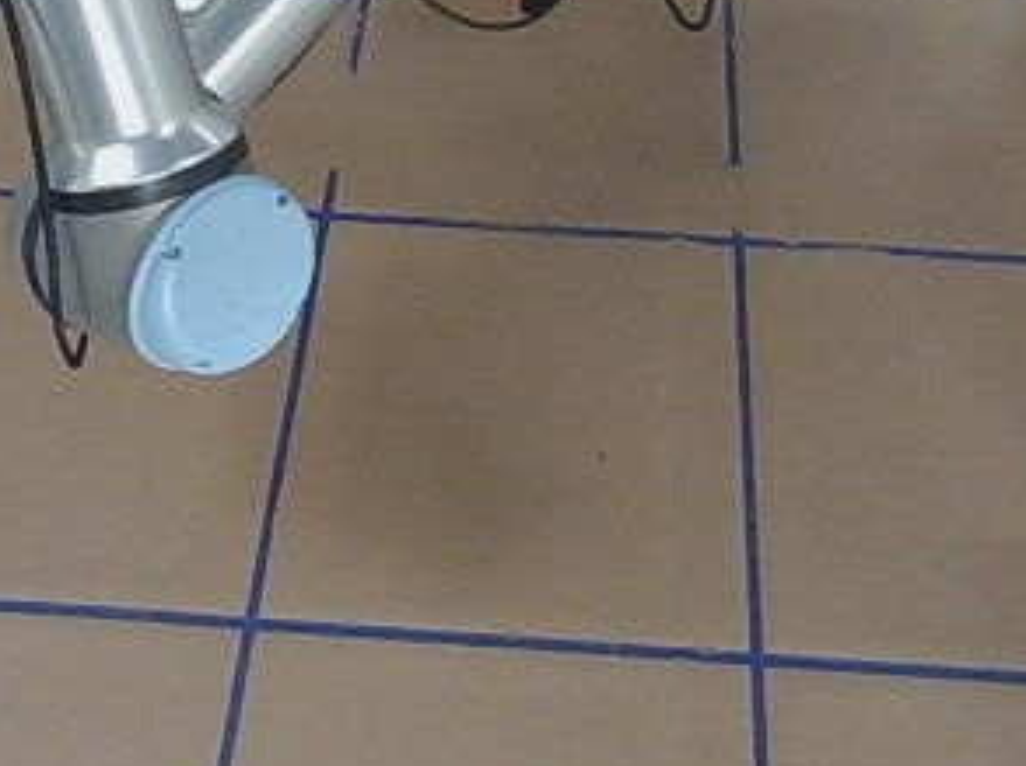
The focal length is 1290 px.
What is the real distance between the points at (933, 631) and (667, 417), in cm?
27.2
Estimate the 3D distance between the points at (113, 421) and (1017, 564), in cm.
77.0
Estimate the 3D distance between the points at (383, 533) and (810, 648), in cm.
35.3
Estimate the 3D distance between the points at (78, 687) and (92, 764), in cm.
6.1
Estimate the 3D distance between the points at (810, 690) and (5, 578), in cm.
64.5
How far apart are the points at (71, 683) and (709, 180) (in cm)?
73.4
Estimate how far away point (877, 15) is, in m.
1.42
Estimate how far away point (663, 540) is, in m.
1.06
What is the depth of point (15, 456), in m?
1.11
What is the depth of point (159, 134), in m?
0.70
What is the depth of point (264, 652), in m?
1.01
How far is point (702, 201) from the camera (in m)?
1.27
